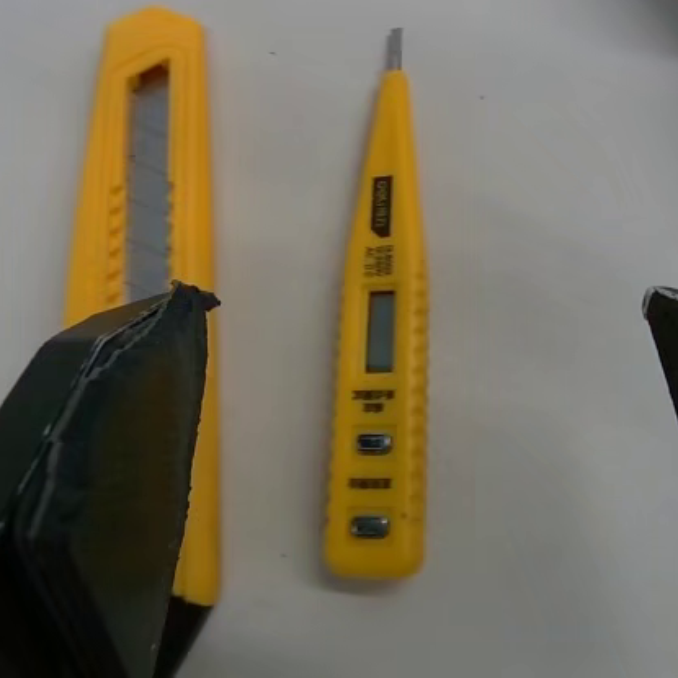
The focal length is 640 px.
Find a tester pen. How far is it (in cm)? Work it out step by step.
Position in the image: (384, 322)
Endpoints: (374, 577), (384, 74)
Apparent span = √((384 - 374)² + (577 - 74)²) = 503 px
Actual span ≈ 11.8 cm
Distance from the camera = focal length × actual span / apparent span = 640 × 11.8 / 503 = 15.0 cm
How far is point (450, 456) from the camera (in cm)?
13.3
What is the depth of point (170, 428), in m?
0.08
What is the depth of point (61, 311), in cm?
14.5
